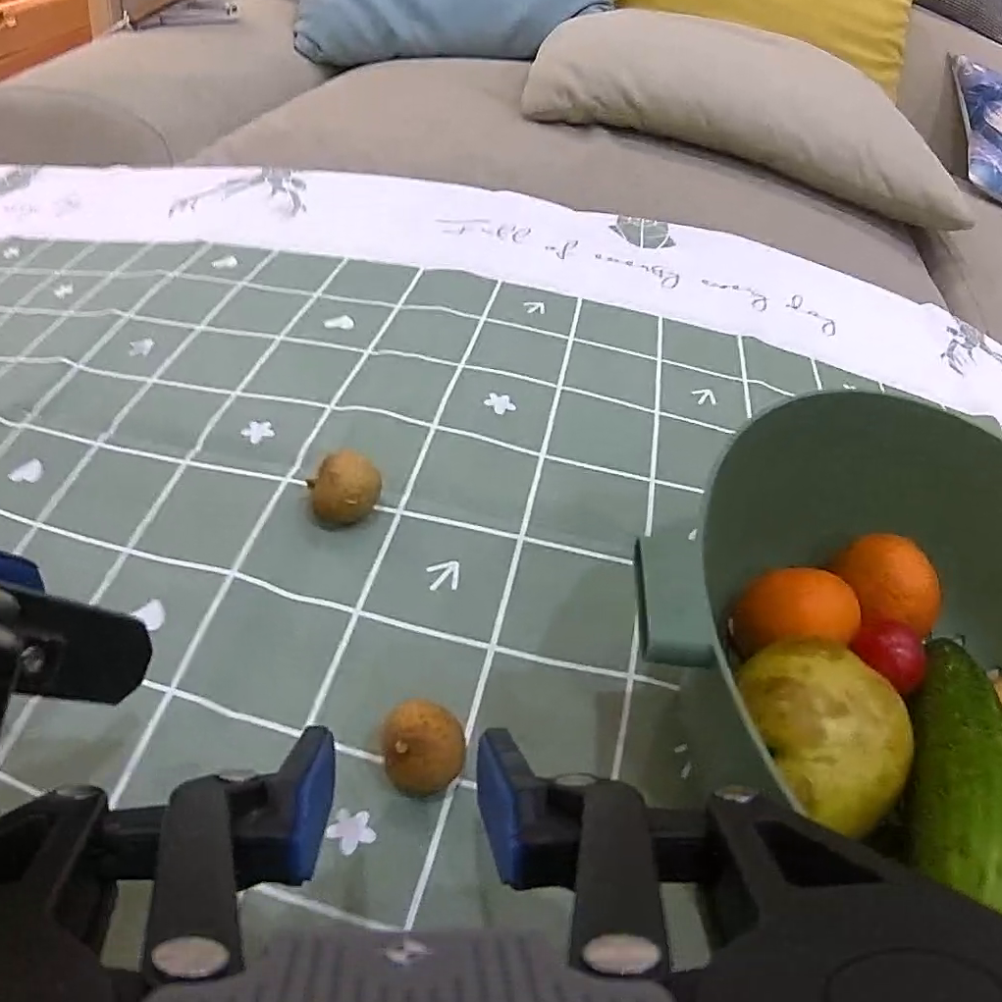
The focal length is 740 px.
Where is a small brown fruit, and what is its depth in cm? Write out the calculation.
Location: (421, 734)
Opposite edges: (423, 700), (423, 796)
Span in pixels = 796 − 700 = 96 px
Real span ≈ 2.8 cm
Depth = focal length × real span ÷ span in pixels = 740 × 2.8 ÷ 96 = 21.6 cm
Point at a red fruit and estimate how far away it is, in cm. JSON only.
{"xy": [885, 646], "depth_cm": 19.0}
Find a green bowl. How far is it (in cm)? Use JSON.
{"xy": [809, 500], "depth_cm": 22.7}
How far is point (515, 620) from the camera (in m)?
0.250
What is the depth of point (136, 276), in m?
0.410
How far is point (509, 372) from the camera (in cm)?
34.0
